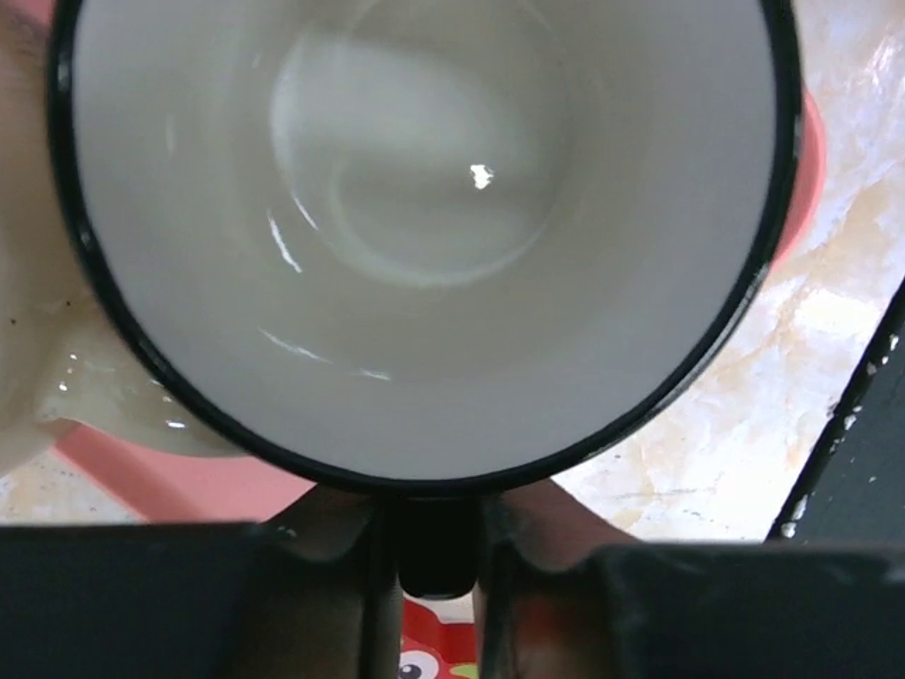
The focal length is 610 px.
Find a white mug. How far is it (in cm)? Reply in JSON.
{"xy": [427, 205], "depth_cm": 12.6}
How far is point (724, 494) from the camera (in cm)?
21.5
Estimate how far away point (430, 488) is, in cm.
8.5
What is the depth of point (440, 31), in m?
0.122
